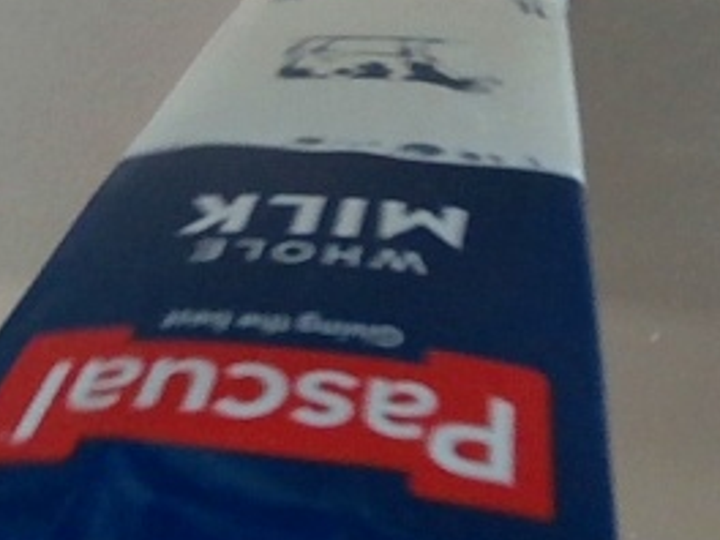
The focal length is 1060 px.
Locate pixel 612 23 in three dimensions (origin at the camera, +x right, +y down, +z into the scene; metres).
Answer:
(0.061, -0.060, 0.252)

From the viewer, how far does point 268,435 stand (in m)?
0.105

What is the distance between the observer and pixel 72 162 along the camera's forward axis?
0.285m

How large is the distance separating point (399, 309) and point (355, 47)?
0.088 m

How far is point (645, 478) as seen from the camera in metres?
0.326

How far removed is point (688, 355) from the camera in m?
0.301

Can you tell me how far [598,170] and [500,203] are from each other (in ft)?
0.441

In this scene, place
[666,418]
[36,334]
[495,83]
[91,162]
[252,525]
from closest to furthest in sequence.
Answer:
[252,525]
[36,334]
[495,83]
[91,162]
[666,418]

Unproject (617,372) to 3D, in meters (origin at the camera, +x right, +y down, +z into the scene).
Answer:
(0.073, 0.028, 0.306)

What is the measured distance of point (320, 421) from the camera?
106 millimetres

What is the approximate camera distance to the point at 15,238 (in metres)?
0.299

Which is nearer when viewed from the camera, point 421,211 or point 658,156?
point 421,211

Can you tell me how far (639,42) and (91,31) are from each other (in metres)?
0.137

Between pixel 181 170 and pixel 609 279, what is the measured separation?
0.166m

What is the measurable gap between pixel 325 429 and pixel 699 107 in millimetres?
189

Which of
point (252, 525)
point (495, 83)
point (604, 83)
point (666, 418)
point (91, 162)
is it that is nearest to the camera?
point (252, 525)

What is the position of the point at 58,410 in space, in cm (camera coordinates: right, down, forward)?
(-3.1, 1.4, 11.2)

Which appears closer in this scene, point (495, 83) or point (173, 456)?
point (173, 456)

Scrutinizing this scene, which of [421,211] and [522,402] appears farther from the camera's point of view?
[421,211]

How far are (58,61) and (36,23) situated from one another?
0.011 metres

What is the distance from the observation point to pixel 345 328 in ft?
0.389

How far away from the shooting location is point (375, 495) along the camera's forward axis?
98mm

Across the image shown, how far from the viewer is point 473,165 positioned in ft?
0.514
